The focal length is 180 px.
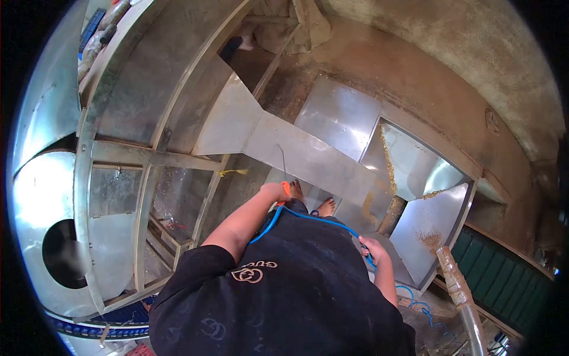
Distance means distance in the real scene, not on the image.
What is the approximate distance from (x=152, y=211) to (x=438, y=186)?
2492 millimetres

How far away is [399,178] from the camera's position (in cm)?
144.3

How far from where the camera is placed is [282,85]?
1.393 m

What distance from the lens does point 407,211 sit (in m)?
1.467

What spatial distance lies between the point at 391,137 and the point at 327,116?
0.574 meters

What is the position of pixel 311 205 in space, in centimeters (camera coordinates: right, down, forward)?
(13.5, 19.1, 132.7)

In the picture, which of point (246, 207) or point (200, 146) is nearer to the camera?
point (246, 207)

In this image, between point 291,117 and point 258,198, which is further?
point 291,117

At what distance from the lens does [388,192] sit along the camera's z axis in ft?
4.897

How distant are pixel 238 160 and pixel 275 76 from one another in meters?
0.795

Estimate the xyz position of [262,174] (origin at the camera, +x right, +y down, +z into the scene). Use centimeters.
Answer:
(-23.0, -3.7, 140.1)

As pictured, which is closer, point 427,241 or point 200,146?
point 200,146

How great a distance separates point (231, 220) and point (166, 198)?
5.225ft

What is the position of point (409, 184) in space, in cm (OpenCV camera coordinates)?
(104.9, 5.0, 140.5)

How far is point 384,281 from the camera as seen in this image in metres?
0.420

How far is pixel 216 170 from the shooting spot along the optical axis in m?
1.064

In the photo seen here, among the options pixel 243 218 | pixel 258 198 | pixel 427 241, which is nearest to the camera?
pixel 243 218

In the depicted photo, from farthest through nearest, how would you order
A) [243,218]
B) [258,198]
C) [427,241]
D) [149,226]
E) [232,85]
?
[427,241]
[149,226]
[232,85]
[258,198]
[243,218]

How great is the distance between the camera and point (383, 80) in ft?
3.961

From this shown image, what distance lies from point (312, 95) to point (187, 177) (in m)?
1.319

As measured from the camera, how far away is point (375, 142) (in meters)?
1.384

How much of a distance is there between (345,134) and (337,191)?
0.469 m

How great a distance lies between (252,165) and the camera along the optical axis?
4.734ft
